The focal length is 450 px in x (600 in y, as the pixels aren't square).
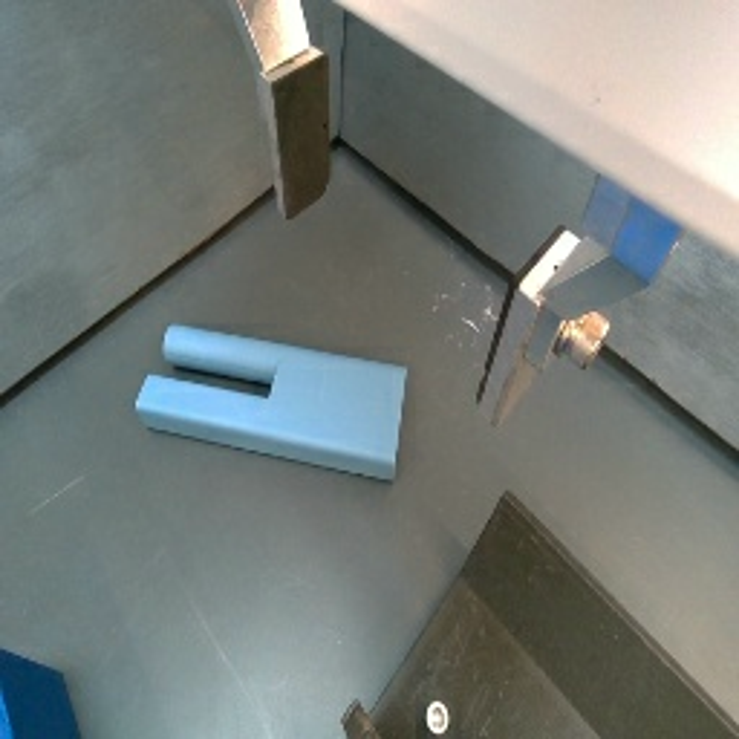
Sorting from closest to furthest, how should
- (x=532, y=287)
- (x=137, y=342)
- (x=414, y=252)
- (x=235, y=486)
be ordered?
(x=532, y=287) < (x=235, y=486) < (x=137, y=342) < (x=414, y=252)

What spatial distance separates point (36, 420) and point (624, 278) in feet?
1.037

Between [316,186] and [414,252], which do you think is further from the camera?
[414,252]

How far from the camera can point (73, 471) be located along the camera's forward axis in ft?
0.853

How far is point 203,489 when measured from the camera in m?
0.254

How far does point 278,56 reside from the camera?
14.7 cm

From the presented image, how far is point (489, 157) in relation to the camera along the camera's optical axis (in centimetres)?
32.1

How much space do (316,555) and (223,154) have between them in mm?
234

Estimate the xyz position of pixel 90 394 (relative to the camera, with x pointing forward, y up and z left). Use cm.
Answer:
(28.4, -1.0, 17.1)

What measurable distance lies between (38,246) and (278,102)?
218mm

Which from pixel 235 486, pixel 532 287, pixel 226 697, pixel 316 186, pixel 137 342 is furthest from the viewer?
pixel 137 342

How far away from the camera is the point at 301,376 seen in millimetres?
263

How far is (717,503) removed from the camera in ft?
0.804

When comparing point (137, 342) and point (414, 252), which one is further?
point (414, 252)

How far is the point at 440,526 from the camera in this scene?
0.795 feet

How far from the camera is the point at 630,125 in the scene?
0.187ft

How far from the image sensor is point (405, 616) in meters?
0.222

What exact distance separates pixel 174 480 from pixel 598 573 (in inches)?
9.14

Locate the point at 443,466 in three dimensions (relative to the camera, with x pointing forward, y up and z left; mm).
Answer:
(258, -40, -47)

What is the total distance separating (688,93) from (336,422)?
208mm

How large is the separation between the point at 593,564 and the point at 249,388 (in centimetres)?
20.8

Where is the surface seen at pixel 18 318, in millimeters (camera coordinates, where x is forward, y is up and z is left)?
(278, 25, 213)

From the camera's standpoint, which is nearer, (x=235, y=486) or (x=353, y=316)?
(x=235, y=486)
